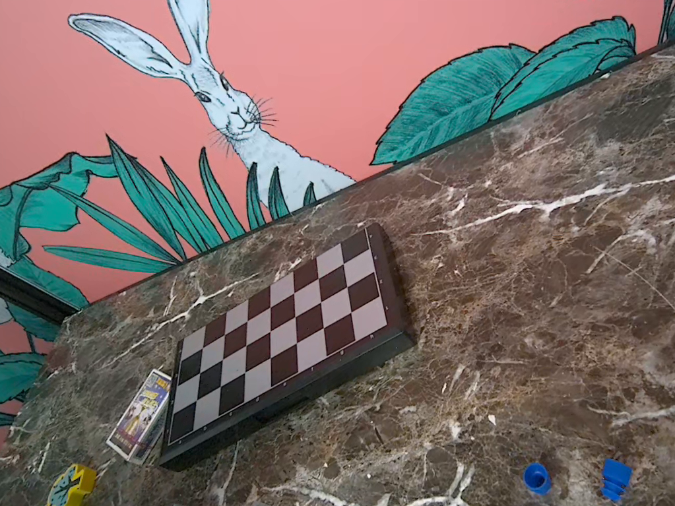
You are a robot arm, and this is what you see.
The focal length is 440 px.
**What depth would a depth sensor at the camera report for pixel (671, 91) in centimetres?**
Depth: 38.2 cm.

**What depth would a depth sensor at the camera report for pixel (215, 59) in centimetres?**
Depth: 54.3 cm.

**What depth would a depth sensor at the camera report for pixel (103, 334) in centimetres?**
Depth: 75.4 cm.

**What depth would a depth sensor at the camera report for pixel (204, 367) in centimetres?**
Depth: 50.7 cm.

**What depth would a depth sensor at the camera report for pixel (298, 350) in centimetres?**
Depth: 43.5 cm.

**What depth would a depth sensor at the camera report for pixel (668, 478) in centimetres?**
Depth: 22.7 cm.

